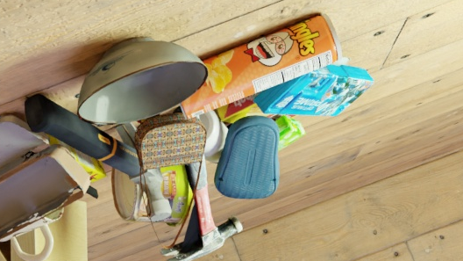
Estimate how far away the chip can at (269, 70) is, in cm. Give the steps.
Edges: (180, 105), (338, 42)
Physical span across the line of sight ≈ 21.5 cm
Span in pixels = √((338 - 180)² + (105 - 42)²) = 170 px
Focal length ≈ 800 px
Depth = focal length × physical span / span in pixels = 800 × 21.5 / 170 = 101.2 cm
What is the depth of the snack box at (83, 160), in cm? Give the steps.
Edges: (45, 134), (96, 181)
Physical span across the line of sight ≈ 9.6 cm
Span in pixels = √((96 - 45)² + (181 - 134)²) = 69 px
Depth = focal length × physical span / span in pixels = 800 × 9.6 / 69 = 111.3 cm
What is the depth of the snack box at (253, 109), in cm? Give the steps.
Edges: (223, 121), (293, 114)
Physical span across the line of sight ≈ 10.9 cm
Span in pixels = √((293 - 223)² + (121 - 114)²) = 70 px
Depth = focal length × physical span / span in pixels = 800 × 10.9 / 70 = 124.6 cm
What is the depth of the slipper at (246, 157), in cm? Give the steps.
Edges: (247, 117), (247, 199)
Physical span across the line of sight ≈ 12.9 cm
Span in pixels = 199 - 117 = 82 px
Depth = focal length × physical span / span in pixels = 800 × 12.9 / 82 = 125.9 cm
